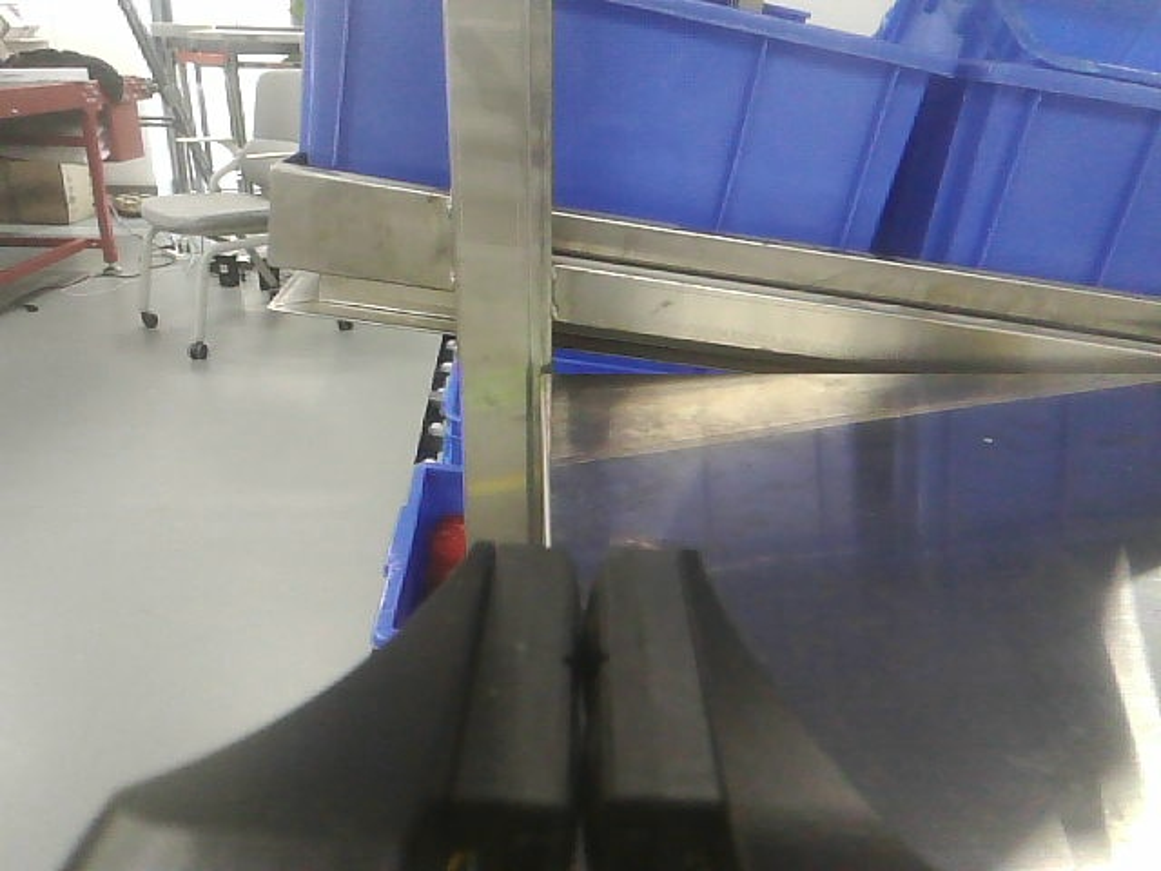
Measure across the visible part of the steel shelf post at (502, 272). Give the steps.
Real size ≈ 6.4 cm
Edges: (456, 272), (552, 272)
Apparent size = 552 − 456 = 96 px
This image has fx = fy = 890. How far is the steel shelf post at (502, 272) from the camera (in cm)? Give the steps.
Depth = focal length × real size / apparent size = 890 × 6.4 / 96 = 59.3 cm
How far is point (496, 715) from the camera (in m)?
0.081
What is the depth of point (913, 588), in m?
0.362
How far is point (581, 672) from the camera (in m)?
0.092
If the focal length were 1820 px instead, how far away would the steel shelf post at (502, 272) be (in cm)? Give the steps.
Depth = focal length × real size / apparent size = 1820 × 6.4 / 96 = 121.3 cm
